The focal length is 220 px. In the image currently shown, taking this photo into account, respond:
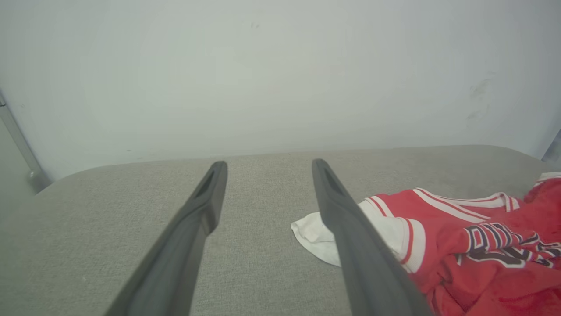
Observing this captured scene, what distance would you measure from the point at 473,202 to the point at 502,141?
0.762m

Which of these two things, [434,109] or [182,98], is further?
[434,109]

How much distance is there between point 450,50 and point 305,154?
0.556 metres

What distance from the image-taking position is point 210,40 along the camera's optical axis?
0.518 meters

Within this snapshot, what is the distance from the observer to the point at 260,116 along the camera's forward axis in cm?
61.9

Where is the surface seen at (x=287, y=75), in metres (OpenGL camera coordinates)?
(0.021, 0.205, -0.579)

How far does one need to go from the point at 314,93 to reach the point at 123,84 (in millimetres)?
498

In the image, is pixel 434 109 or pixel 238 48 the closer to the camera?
pixel 238 48

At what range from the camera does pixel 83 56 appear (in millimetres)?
492

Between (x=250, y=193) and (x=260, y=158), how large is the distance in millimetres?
129

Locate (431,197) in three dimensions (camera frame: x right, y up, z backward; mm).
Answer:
(221, -67, -309)

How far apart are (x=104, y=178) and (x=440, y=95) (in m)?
0.909

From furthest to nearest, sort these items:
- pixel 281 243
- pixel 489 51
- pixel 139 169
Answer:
pixel 489 51 > pixel 139 169 > pixel 281 243

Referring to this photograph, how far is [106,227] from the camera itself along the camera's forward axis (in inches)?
10.63

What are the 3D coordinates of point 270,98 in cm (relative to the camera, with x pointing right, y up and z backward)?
(-2.7, 14.8, -60.1)

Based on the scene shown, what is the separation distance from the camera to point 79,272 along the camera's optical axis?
0.214 m

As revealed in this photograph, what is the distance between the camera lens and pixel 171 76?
1.776 ft

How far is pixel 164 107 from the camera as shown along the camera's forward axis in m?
0.572

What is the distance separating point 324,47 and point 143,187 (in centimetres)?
52.2

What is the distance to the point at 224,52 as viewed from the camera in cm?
53.4

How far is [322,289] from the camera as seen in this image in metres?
0.208

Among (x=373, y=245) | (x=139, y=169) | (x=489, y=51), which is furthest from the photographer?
(x=489, y=51)

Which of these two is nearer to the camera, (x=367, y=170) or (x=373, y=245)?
(x=373, y=245)
